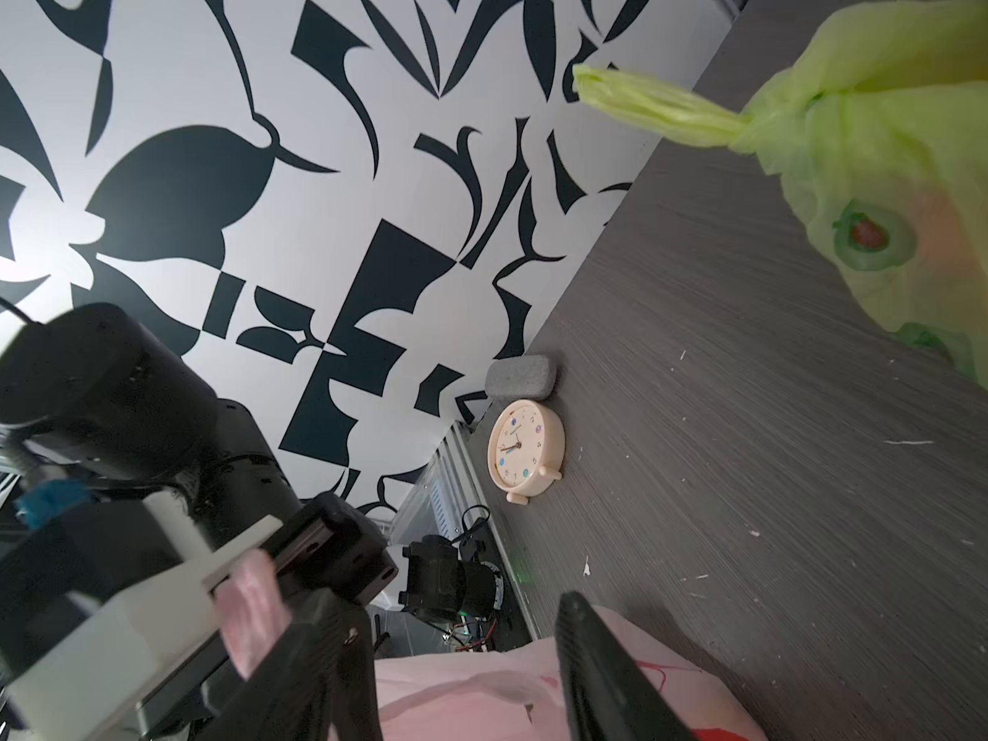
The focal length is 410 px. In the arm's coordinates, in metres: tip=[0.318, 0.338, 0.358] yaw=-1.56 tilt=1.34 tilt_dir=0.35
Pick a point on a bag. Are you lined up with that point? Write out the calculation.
Bag: at (909, 132)
Going straight down, the gripper lands at: (938, 701)
Offset right in the picture ~ 0.140 m, after correcting for the viewing angle (in raw pixels, the point is left of the landing spot)
Offset up in the picture ~ 0.186 m
Picture right, in the arm's axes = (cos(yaw), sin(yaw)) = (cos(-1.56), sin(-1.56)) = (0.011, -1.000)
Picture up, in the arm's axes = (-sin(yaw), cos(yaw)) = (1.000, 0.011)
Move = offset right * picture right + offset up * picture up = 0.140 * (0.011, -1.000) + 0.186 * (1.000, 0.011) = (0.188, -0.138) m
New position = tip + move = (0.318, 0.338) + (0.188, -0.138) = (0.506, 0.200) m
Distance to move = sqrt(0.188**2 + (-0.138)**2) = 0.233 m
Lined up (within 0.02 m)? 0.233 >= 0.02, so no
